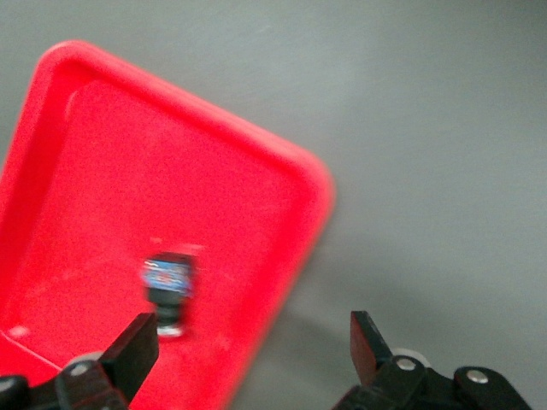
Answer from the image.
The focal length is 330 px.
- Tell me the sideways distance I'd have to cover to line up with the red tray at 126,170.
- left: 0.127 m
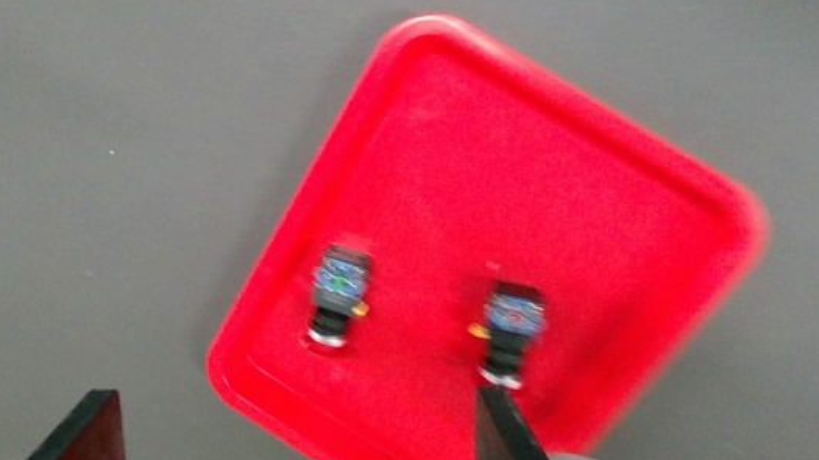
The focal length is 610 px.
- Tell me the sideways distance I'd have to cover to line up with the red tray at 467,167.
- right: 0.098 m
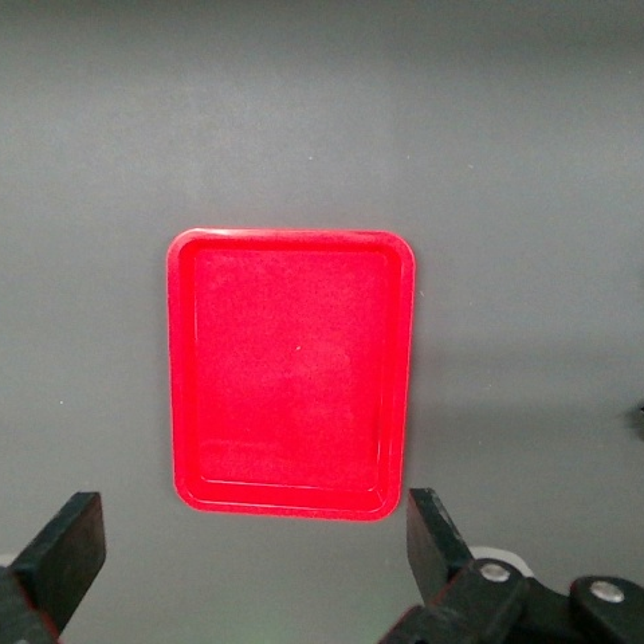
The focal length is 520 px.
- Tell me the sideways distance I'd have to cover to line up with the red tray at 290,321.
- right: 0.010 m
